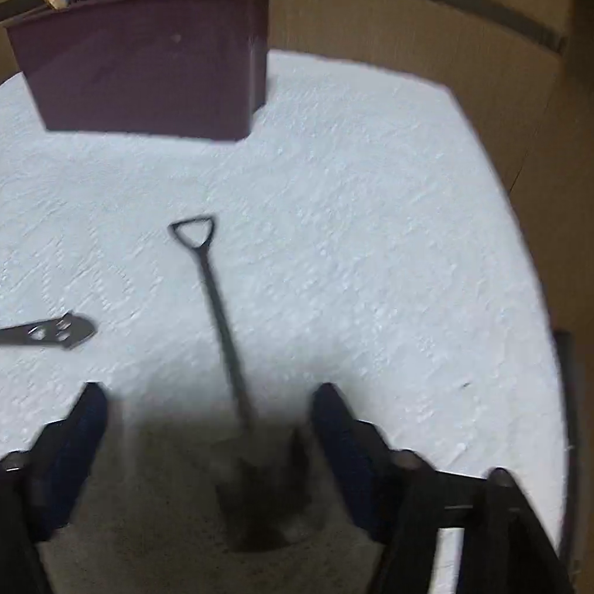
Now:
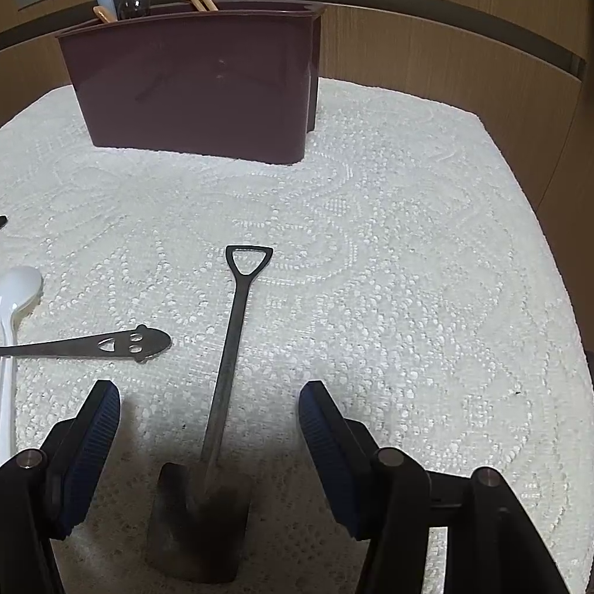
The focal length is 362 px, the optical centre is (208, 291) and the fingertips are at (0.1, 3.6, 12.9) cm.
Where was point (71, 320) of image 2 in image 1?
[8, 309]
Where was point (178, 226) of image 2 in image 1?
[113, 211]
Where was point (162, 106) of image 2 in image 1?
[107, 88]
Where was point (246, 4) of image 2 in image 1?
out of view
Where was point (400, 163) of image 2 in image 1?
[352, 138]
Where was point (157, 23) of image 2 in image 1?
[102, 6]
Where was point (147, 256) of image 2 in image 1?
[81, 242]
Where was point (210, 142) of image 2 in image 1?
[157, 121]
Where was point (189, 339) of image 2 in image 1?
[114, 325]
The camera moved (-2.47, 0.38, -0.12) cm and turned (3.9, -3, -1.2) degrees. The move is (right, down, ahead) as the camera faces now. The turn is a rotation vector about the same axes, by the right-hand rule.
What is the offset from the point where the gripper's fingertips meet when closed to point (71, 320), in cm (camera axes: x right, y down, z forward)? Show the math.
In image 1: (8, 309)
Lens distortion: too large to triangulate
Estimated depth ~ 16.5 cm
Right of the camera ~ -6.6 cm
Down from the camera ~ 1.4 cm
From the fingertips = (right, down, depth) - fingertips = (-6.6, 1.4, 16.5) - (0.1, 3.6, 12.9) = (-6.7, -2.2, 3.6) cm
Between the fingers? no
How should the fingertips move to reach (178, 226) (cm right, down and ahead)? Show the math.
In image 1: (113, 211)
Lens distortion: too large to triangulate
Estimated depth ~ 19.8 cm
Right of the camera = (x - centre x) * depth / focal length = (178 - 208) * 19.8 / 362 = -1.6 cm
Down from the camera = (y - centre y) * depth / focal length = (226 - 291) * 19.8 / 362 = -3.6 cm
From the fingertips = (right, down, depth) - fingertips = (-1.6, -3.6, 19.8) - (0.1, 3.6, 12.9) = (-1.7, -7.2, 6.9) cm
Between the fingers? no
